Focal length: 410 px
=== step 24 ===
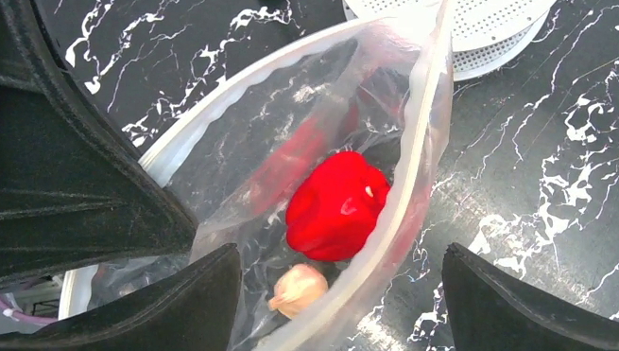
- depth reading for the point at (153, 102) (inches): 17.7
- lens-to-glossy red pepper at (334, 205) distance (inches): 12.2
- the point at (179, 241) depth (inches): 6.5
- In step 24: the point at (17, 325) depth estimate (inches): 17.7
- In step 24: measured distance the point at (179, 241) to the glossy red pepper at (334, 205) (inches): 6.3
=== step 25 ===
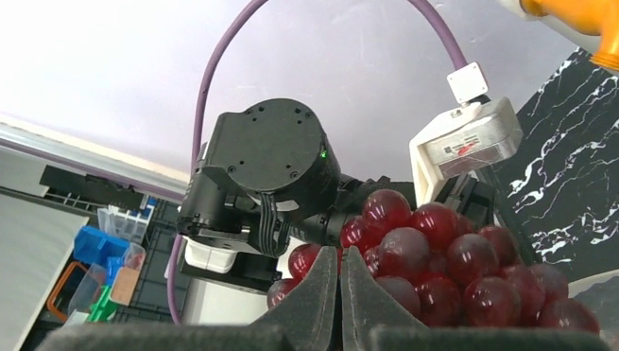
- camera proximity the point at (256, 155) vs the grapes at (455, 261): grapes at (455, 261)
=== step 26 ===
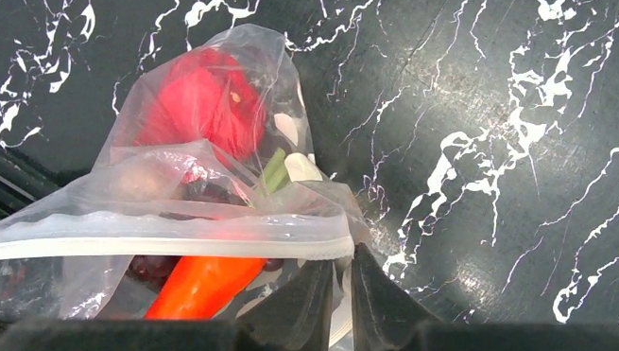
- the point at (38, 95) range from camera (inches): 14.1
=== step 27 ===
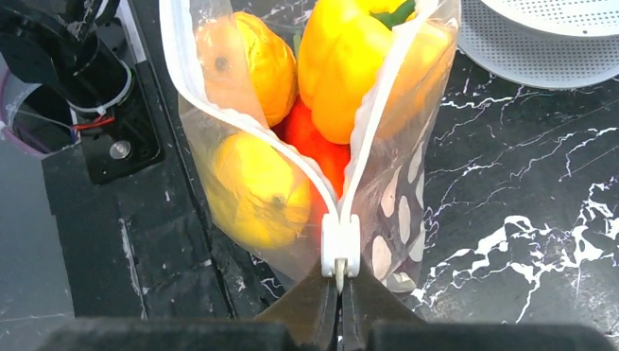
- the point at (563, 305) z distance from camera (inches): 11.0
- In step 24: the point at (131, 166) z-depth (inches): 5.5
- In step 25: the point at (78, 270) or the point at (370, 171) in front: point at (370, 171)
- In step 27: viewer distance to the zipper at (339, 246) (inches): 4.2
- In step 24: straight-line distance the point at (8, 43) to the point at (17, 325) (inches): 18.1
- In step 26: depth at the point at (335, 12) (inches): 11.8
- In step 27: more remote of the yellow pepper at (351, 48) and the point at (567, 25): point at (567, 25)
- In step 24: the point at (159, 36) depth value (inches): 18.1
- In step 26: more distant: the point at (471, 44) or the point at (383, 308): point at (471, 44)
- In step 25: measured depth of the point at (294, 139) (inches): 8.6
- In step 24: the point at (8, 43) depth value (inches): 4.1
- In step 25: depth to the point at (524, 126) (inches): 24.8
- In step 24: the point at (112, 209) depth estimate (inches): 5.7
